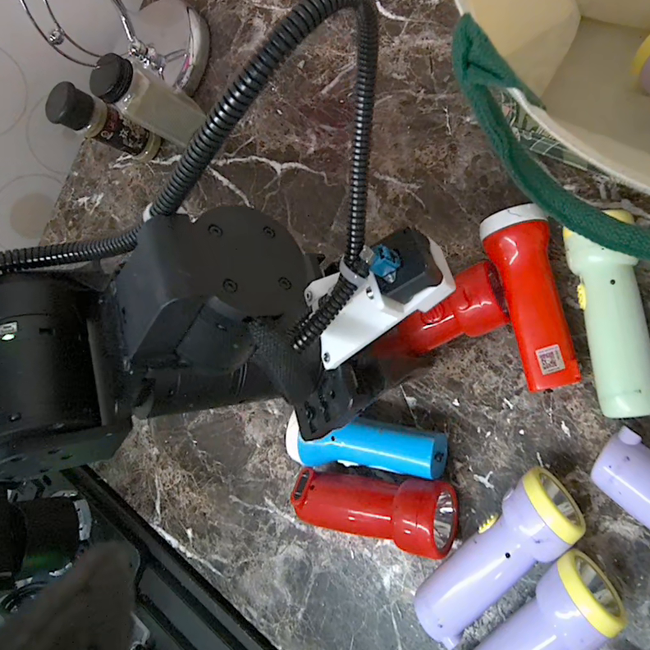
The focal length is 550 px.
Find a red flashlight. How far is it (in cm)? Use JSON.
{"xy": [406, 514], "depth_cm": 36.7}
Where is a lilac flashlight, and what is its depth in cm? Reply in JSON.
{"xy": [537, 528], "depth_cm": 32.9}
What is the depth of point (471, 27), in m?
0.207
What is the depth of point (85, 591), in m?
0.083
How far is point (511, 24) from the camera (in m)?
0.333
